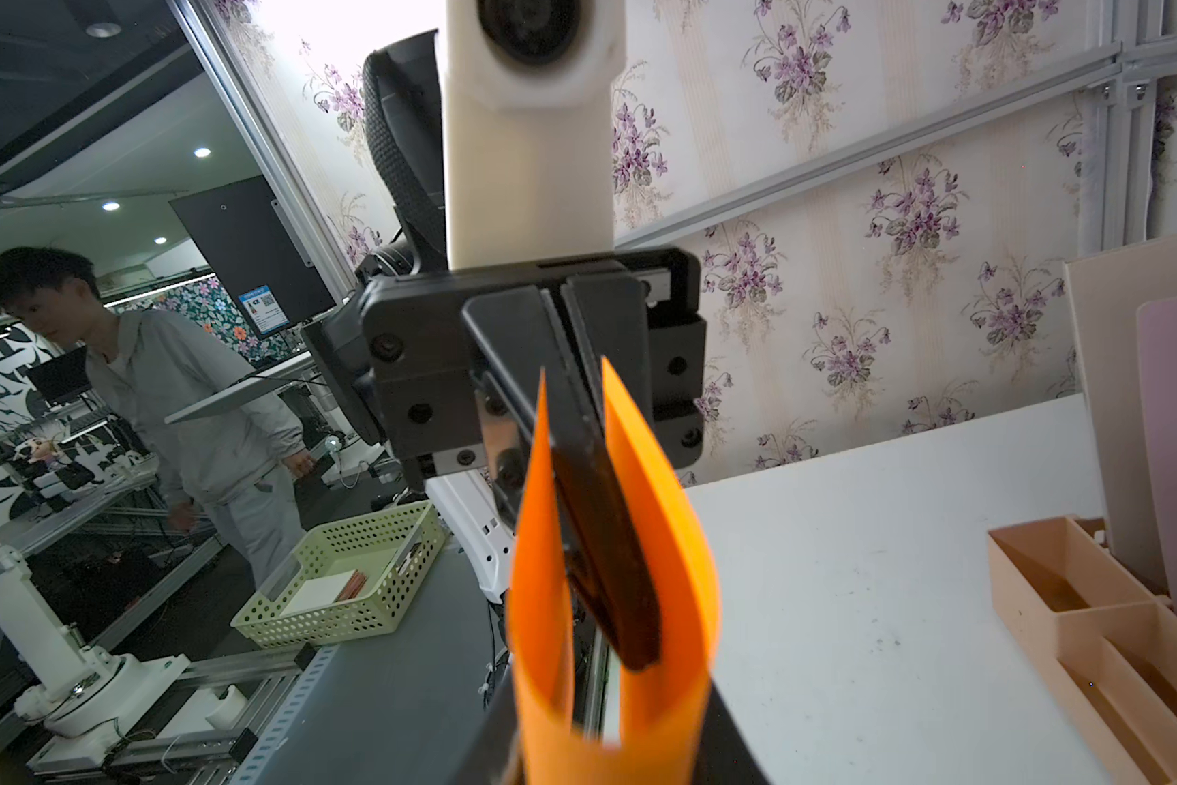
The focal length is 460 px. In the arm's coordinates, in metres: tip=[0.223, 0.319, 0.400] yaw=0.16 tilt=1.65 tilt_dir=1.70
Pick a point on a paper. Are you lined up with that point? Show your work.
Paper: pixel (675, 605)
Spot straight below the gripper: below the picture
Offset right in the picture ~ 0.019 m
Offset up in the picture ~ -0.014 m, ignoring height (the point only appears above the landing spot because of the viewpoint)
Picture right, in the arm's axes = (cos(yaw), sin(yaw)) = (cos(0.16), sin(0.16)) = (0.987, 0.159)
Picture up, in the arm's axes = (-sin(yaw), cos(yaw)) = (-0.159, 0.987)
Move = offset right * picture right + offset up * picture up = 0.019 * (0.987, 0.159) + (-0.014) * (-0.159, 0.987) = (0.021, -0.011) m
Target = tip + move = (0.223, 0.319) + (0.021, -0.011) = (0.244, 0.308) m
Distance to move = sqrt(0.021**2 + (-0.011)**2) = 0.024 m
Lined up (within 0.02 m)? 0.024 >= 0.02, so no
